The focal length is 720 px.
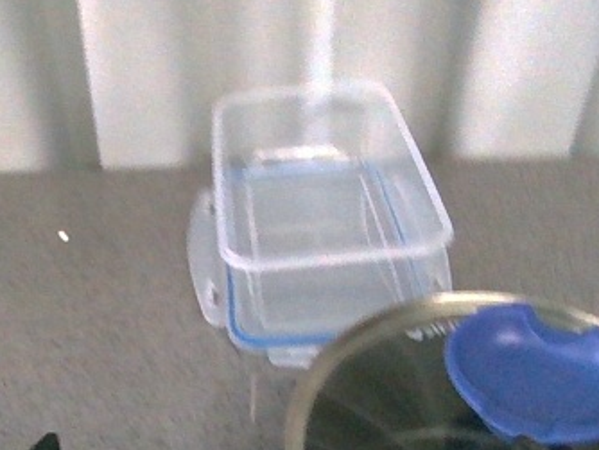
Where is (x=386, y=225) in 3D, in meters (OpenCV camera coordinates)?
(0.060, 0.001, 0.516)

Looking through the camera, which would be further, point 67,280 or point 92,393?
point 67,280

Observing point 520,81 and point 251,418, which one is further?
point 520,81

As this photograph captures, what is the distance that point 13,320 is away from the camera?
459 millimetres

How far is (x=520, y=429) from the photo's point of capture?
233 mm

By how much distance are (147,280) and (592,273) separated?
304 millimetres

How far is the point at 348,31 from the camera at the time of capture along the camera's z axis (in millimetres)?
550

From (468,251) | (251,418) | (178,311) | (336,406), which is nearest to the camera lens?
(336,406)

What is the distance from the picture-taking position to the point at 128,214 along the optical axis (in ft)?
1.831

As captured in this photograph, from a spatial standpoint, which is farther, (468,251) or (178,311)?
(468,251)

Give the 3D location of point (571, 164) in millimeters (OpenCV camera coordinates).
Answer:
(219, -48, 618)

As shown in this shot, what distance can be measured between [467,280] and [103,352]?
0.814 feet

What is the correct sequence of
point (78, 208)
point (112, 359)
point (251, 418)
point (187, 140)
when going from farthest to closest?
1. point (187, 140)
2. point (78, 208)
3. point (112, 359)
4. point (251, 418)

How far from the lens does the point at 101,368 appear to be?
1.392ft

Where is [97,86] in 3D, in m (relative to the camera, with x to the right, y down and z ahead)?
(-0.161, -0.110, 0.565)

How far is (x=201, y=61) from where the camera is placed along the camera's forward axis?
56.8 cm

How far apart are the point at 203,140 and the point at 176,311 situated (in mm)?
193

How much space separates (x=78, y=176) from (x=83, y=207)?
4.9cm

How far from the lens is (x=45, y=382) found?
414 millimetres

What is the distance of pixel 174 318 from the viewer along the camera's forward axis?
1.517ft

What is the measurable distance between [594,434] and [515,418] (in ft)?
0.077

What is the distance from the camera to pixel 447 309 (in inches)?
12.98

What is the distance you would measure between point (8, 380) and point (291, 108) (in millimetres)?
301
